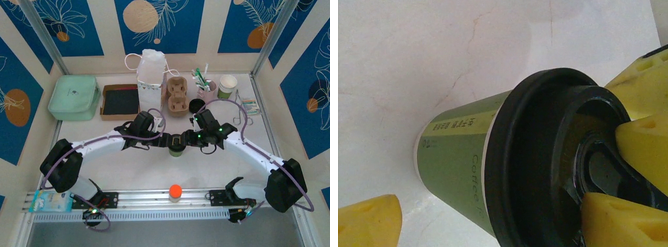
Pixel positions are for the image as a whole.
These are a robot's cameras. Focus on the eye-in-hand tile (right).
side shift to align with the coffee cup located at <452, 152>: 1.7 cm left
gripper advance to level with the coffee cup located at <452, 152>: 3.2 cm
